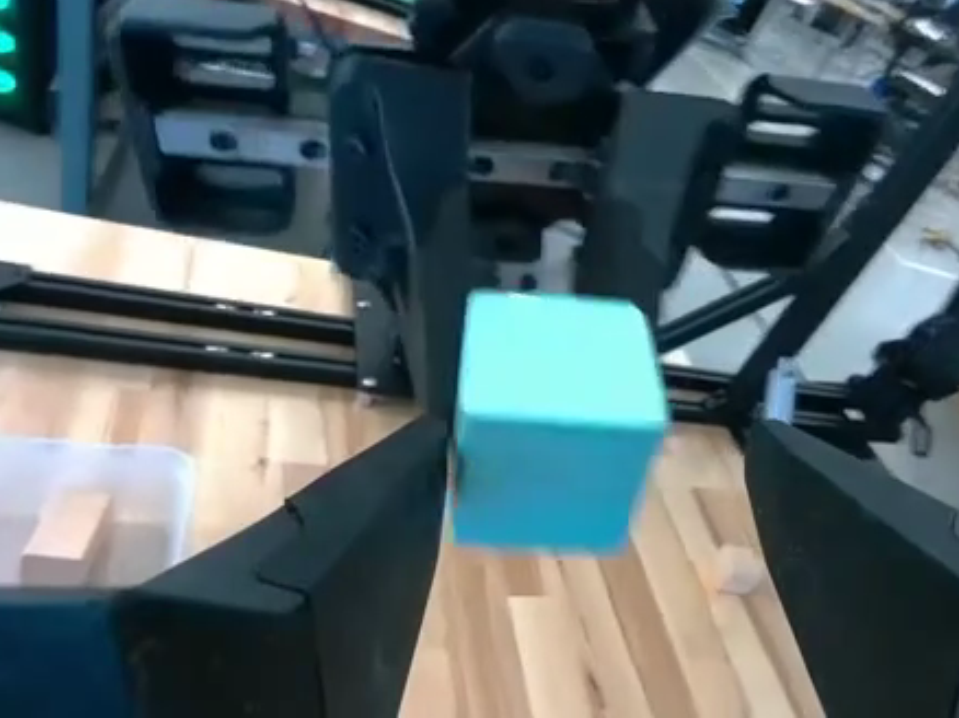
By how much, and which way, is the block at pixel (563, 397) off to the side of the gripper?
left: 0.8 centimeters

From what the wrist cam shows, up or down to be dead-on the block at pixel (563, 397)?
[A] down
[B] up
[B]

